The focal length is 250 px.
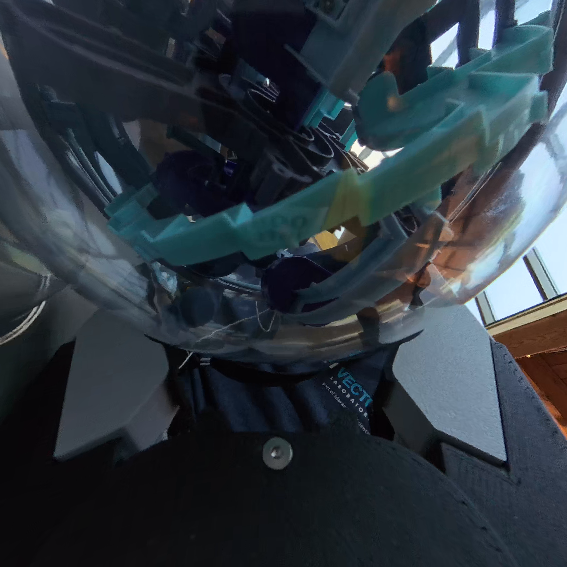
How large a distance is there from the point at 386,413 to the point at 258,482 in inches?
1.63

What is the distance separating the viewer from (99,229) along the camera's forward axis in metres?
0.056

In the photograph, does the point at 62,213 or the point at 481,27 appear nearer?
the point at 62,213

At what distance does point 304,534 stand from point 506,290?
4.475 meters

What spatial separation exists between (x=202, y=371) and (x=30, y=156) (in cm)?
27.6

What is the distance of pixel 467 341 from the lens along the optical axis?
0.079m

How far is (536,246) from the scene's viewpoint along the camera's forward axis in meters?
3.164

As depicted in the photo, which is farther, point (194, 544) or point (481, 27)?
point (481, 27)

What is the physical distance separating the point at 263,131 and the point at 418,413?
0.248ft

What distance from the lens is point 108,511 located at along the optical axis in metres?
0.045

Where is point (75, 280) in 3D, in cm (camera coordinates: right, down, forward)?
(-4.8, -0.1, 6.0)

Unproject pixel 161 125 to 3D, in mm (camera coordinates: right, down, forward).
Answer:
(-23, -30, 48)

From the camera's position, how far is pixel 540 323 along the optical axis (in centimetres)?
185.5

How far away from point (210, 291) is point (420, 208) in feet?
0.166

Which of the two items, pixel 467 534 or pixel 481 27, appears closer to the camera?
pixel 467 534

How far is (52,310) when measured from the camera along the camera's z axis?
100 mm

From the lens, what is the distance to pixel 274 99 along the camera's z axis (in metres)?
0.050

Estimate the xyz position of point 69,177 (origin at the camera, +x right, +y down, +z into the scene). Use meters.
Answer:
(-0.042, -0.021, 0.050)

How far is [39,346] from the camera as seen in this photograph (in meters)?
0.086

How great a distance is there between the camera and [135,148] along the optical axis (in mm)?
49

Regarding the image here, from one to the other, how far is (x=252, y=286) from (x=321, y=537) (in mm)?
47
